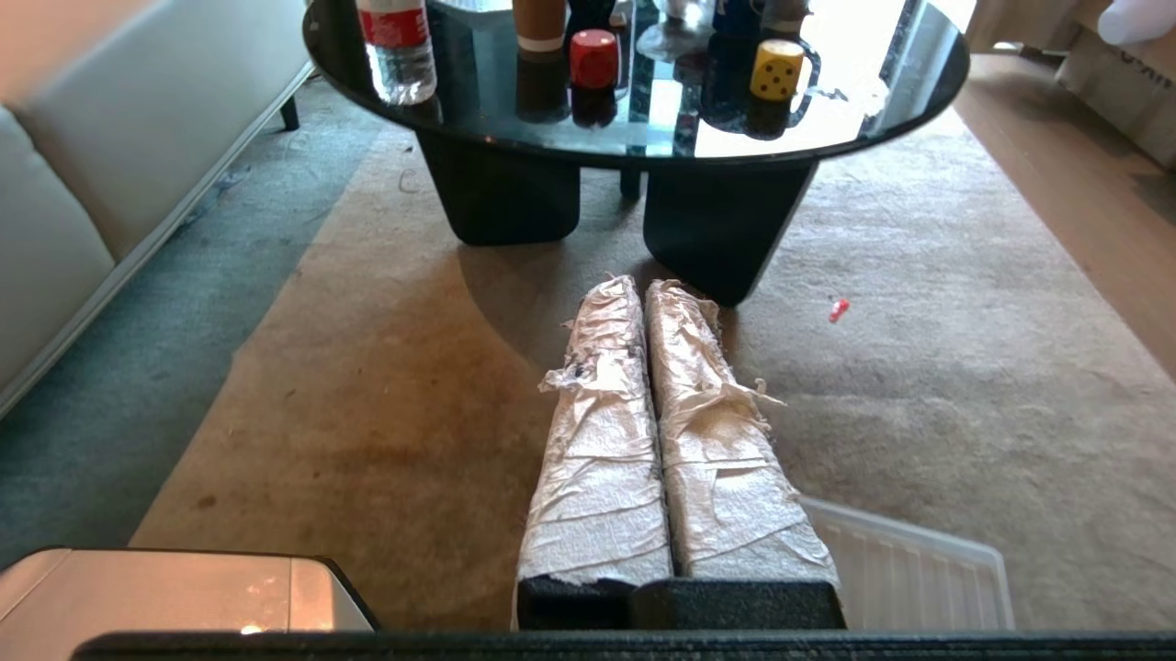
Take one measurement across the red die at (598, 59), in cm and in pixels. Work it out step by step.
Real size: about 5.3 cm
Opposite edges: (571, 59), (618, 59)
Size in pixels = 618 - 571 = 47 px
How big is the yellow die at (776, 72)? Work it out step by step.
Real size: about 6.4 cm
Opposite edges: (771, 100), (783, 39)
Size in pixels = sqrt((783 - 771)^2 + (100 - 39)^2) = 62 px
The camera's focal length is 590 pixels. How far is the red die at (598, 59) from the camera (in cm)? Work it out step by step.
Distance from the camera = focal length * real size / size in pixels = 590 * 5.3 / 47 = 66.5 cm
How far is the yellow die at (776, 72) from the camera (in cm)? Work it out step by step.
Distance from the camera = focal length * real size / size in pixels = 590 * 6.4 / 62 = 60.9 cm
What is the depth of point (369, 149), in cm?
140.6
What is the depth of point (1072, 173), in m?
1.400
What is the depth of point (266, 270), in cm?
109.7
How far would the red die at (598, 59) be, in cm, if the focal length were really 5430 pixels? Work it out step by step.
Distance from the camera = focal length * real size / size in pixels = 5430 * 5.3 / 47 = 612.3 cm
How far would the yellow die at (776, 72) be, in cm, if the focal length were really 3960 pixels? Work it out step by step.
Distance from the camera = focal length * real size / size in pixels = 3960 * 6.4 / 62 = 408.8 cm
